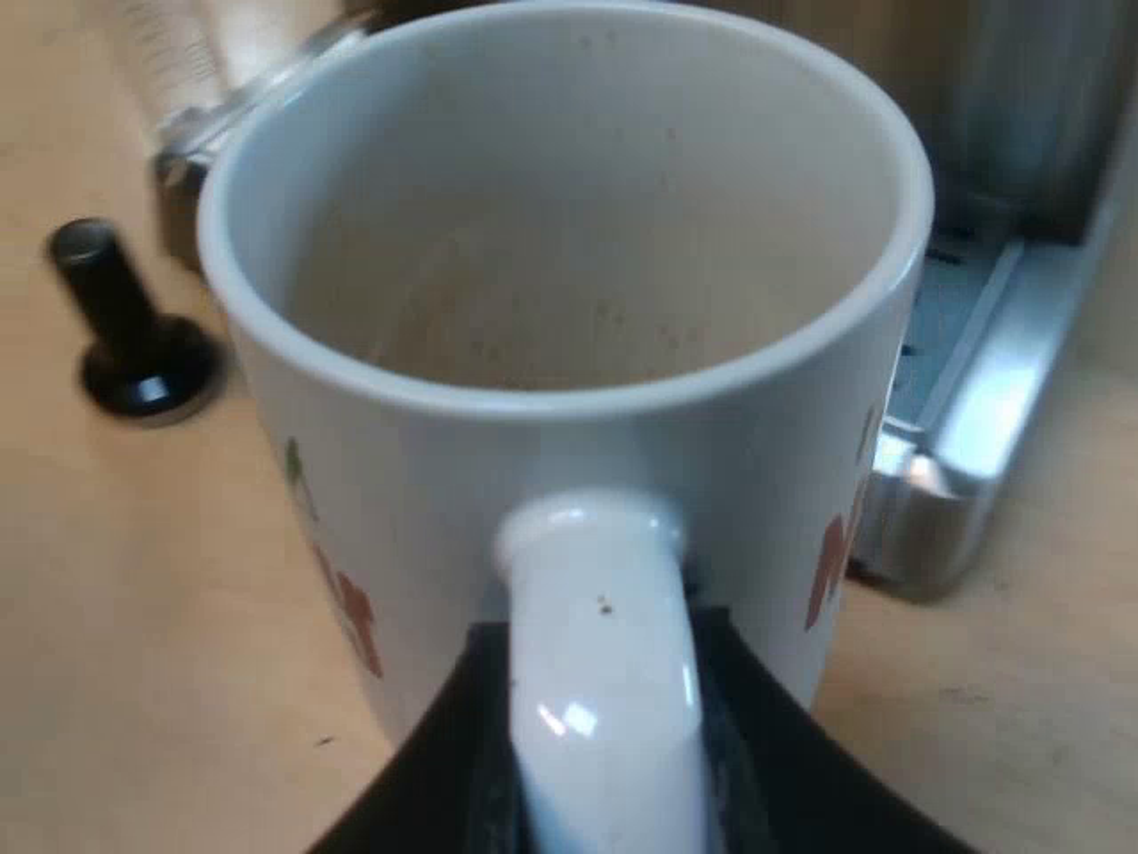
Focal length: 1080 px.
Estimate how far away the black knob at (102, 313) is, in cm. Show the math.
Physical span: about 7.3 cm
Opposite edges: (48, 250), (189, 412)
Span in the image = sqrt((189 - 48)^2 + (412 - 250)^2) = 215 px
Distance from the camera = focal length * physical span / span in the image = 1080 * 7.3 / 215 = 36.7 cm
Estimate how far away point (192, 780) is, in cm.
31.8
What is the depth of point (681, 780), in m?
0.085
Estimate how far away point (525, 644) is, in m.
0.092
